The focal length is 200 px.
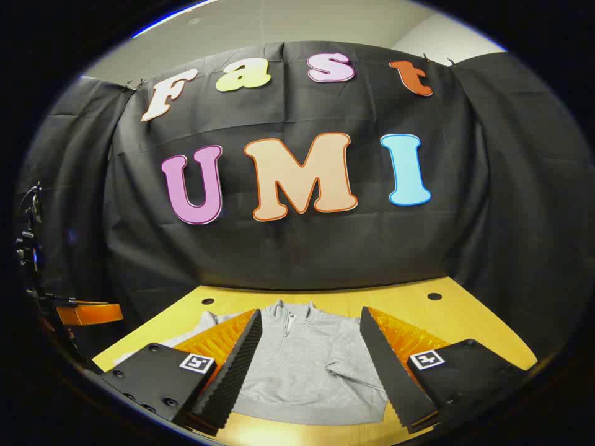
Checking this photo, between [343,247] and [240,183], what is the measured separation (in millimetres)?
446

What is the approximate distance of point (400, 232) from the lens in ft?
2.141

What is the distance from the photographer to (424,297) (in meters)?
0.510

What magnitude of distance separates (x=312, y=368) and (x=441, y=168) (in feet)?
2.860

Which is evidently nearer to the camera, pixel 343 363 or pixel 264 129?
pixel 343 363

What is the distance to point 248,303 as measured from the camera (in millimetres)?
647

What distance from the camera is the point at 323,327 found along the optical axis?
17.74 inches

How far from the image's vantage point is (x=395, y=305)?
51.1cm

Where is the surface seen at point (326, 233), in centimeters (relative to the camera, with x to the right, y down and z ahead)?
(10.2, 4.3, 68.3)

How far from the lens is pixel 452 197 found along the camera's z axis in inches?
24.49

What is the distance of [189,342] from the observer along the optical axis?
8.1 centimetres

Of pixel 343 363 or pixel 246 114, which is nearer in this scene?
pixel 343 363

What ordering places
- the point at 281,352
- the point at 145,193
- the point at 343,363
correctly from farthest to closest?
the point at 145,193
the point at 281,352
the point at 343,363

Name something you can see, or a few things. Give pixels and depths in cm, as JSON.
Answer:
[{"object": "sweater", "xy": [304, 359], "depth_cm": 32.5}, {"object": "sleeve", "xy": [356, 371], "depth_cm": 26.5}]

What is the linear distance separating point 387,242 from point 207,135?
0.806 m

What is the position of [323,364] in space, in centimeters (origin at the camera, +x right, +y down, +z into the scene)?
(4.7, 32.4, 30.3)

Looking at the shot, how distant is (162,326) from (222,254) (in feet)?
1.295

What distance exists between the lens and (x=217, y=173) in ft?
2.157
